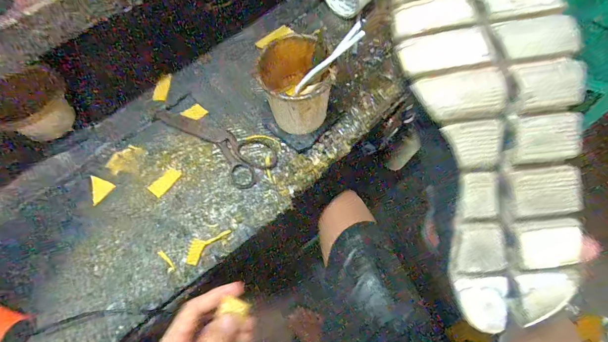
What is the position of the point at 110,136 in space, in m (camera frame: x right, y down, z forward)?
(-0.281, -0.050, 0.454)

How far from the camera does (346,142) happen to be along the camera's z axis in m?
0.456

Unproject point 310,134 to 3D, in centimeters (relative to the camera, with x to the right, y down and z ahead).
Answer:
(0.9, -5.1, 43.7)

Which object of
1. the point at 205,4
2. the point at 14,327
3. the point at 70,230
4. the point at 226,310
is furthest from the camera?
the point at 205,4

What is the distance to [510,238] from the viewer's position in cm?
21.3

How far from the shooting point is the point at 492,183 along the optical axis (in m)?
0.208

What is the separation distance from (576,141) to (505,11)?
0.095 m

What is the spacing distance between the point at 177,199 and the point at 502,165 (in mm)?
375

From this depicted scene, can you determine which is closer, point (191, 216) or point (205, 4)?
point (191, 216)

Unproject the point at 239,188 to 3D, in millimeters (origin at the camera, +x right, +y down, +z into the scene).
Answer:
(-88, 24, 431)

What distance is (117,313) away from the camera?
0.371 metres

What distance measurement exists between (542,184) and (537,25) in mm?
103

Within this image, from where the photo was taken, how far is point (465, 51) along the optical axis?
0.209m

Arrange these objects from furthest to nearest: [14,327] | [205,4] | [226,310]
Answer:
[205,4], [14,327], [226,310]

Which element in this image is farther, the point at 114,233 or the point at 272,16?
the point at 272,16

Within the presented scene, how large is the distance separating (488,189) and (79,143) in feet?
1.642

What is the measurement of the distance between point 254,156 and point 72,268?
266mm

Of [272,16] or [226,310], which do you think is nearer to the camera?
[226,310]

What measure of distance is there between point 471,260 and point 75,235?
0.453 metres

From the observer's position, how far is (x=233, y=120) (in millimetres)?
465

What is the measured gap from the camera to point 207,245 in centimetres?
40.0

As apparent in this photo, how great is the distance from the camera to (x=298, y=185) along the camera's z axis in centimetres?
43.6

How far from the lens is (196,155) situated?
45.1 centimetres
